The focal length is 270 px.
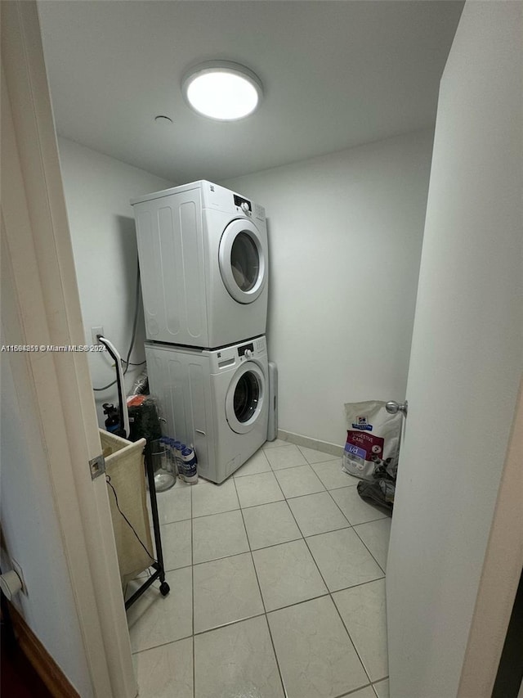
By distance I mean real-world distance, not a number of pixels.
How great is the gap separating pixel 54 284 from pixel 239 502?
157 centimetres

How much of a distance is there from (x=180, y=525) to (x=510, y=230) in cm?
178

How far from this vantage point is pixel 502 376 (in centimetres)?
36

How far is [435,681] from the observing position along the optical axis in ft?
1.67

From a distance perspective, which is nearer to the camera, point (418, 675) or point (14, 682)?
point (418, 675)

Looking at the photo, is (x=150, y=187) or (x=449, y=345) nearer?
(x=449, y=345)

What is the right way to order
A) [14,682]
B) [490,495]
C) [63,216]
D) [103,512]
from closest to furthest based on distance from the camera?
[490,495]
[63,216]
[103,512]
[14,682]

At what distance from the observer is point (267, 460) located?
2070mm

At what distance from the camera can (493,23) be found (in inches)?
17.2

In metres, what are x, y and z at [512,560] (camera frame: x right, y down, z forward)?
(0.32, 0.27, 0.35)

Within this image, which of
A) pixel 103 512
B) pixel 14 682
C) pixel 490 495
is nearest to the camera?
pixel 490 495

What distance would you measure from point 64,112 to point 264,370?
179 centimetres

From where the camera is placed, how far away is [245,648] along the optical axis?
981mm

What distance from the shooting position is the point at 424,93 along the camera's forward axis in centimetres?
121

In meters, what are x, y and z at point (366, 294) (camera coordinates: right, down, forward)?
(0.69, -0.36, 1.80)

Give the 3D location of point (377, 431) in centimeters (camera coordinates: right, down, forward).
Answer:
(76, 54, 179)

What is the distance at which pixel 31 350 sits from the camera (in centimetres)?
52

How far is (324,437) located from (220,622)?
4.32 ft

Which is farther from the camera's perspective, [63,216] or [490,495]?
[63,216]

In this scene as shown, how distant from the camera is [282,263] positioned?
2.05 meters

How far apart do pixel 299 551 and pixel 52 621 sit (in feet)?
3.26

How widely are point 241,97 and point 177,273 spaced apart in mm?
884

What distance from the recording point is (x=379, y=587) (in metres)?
1.18
